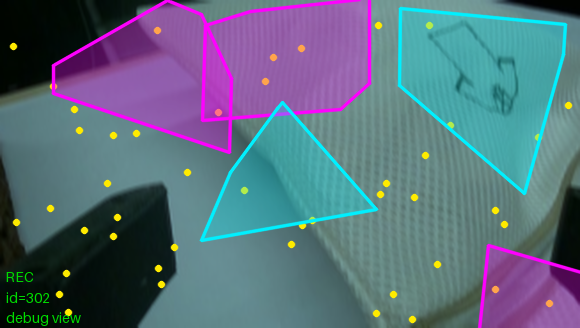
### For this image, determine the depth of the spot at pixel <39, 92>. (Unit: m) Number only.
0.421

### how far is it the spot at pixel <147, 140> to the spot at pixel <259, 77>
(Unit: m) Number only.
0.126

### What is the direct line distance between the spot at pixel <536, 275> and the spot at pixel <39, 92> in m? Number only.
0.468

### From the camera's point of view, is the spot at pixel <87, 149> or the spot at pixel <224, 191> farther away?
spot at pixel <87, 149>

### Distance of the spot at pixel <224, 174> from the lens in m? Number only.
0.274

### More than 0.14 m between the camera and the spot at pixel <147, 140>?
Yes

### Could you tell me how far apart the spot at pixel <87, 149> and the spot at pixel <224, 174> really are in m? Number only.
0.124

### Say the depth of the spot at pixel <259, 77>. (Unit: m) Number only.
0.243

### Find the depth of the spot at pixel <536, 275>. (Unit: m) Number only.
0.176

